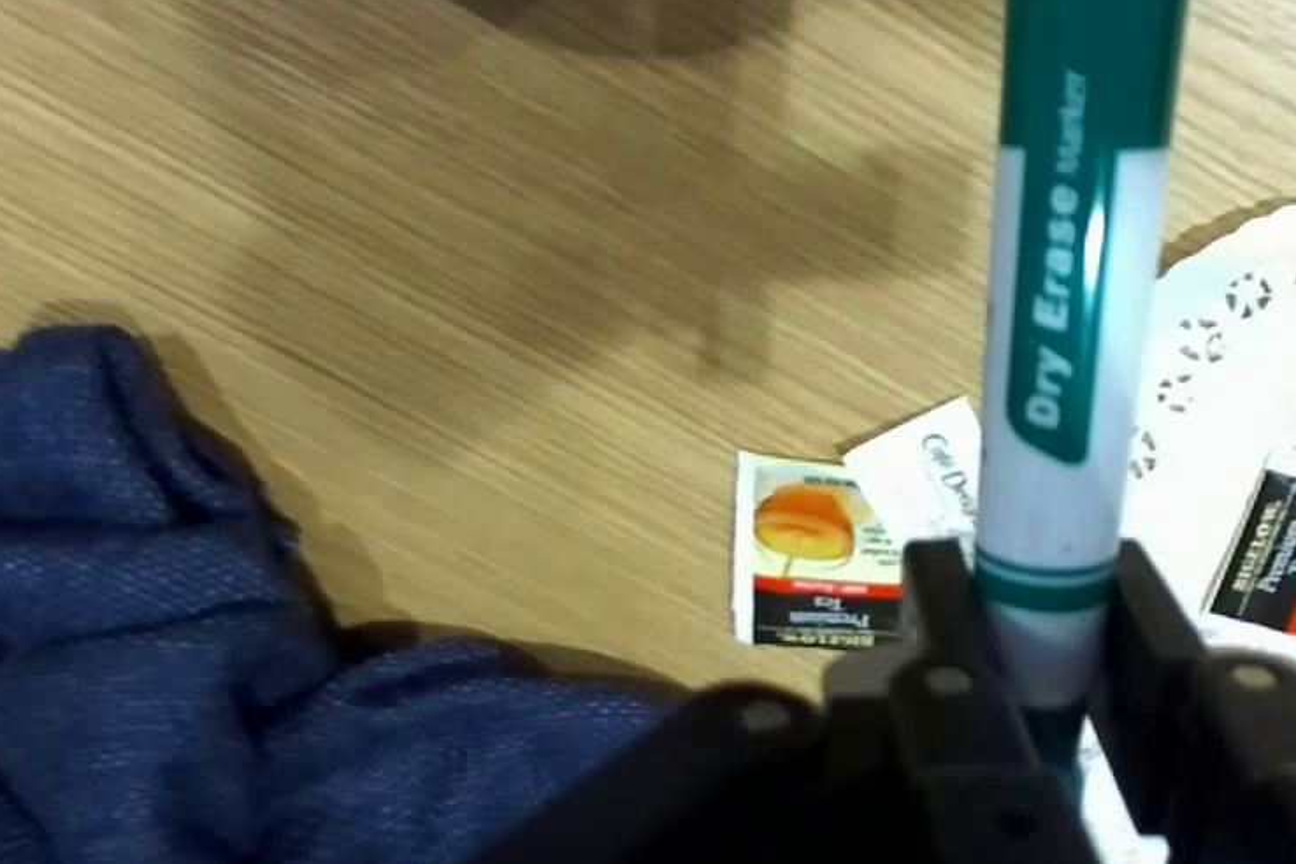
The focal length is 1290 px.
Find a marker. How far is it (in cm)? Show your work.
Position in the image: (1084, 201)
Opposite edges: (989, 307), (1148, 327)
Size in the image = √((1148 - 989)² + (327 - 307)²) = 160 px
Actual size ≈ 1.7 cm
Depth = focal length × actual size / size in the image = 1290 × 1.7 / 160 = 13.7 cm
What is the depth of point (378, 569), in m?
0.405
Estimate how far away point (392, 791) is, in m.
0.393
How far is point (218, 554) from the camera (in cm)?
36.4
